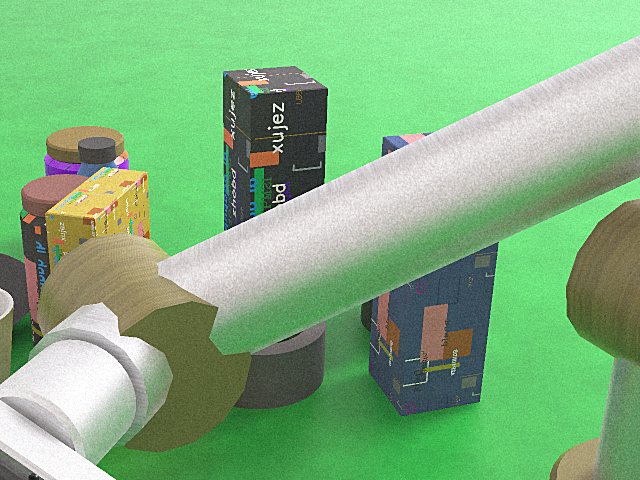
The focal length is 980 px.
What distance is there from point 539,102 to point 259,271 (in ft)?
0.599

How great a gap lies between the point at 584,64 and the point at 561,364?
34.1 cm

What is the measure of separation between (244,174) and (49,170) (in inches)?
9.61

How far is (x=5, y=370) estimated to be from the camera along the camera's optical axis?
0.726 metres

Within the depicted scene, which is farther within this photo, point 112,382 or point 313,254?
point 313,254

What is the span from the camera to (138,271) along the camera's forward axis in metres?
0.579

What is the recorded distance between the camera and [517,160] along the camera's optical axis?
53.8 cm

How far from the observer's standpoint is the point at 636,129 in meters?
0.533

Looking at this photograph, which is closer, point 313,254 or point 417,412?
point 313,254

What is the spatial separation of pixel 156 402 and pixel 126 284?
0.071 m

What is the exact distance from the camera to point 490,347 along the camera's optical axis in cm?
84.7

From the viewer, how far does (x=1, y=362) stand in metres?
0.717

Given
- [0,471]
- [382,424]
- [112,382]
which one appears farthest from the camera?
[382,424]

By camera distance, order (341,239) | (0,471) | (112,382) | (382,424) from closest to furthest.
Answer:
1. (0,471)
2. (112,382)
3. (341,239)
4. (382,424)

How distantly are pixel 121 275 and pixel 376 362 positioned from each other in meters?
0.275

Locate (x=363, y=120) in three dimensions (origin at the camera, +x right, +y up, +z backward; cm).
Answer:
(6.3, 17.2, -142.0)

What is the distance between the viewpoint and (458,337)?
736 millimetres

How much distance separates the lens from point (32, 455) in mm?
457

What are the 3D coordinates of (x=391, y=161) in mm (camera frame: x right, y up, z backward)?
(41, 45, -563)

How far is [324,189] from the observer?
0.573 meters

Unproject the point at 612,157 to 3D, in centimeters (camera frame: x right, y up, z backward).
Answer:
(16.0, 4.5, -53.8)

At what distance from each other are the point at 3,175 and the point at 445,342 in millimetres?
667

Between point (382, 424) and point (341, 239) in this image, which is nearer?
point (341, 239)
